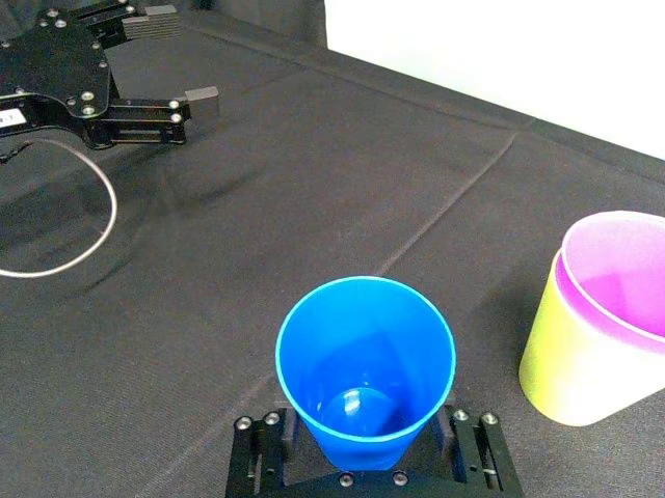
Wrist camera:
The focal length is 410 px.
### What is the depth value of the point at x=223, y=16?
~64.2 cm

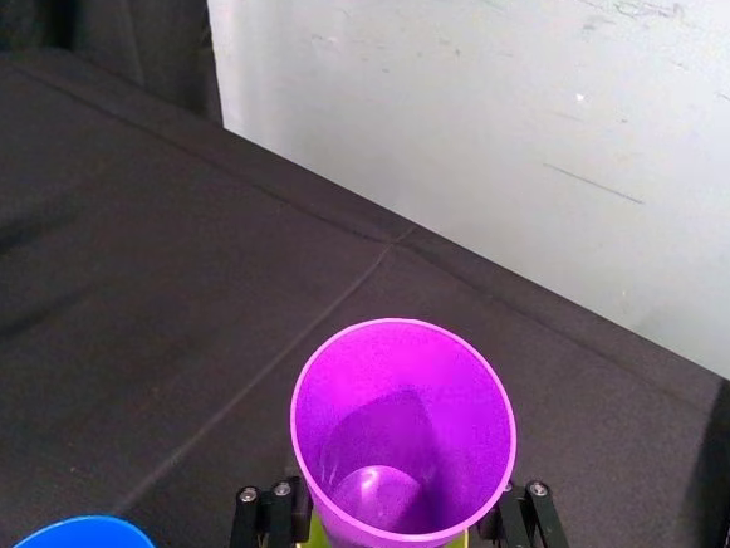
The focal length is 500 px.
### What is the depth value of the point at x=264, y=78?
~85.7 cm

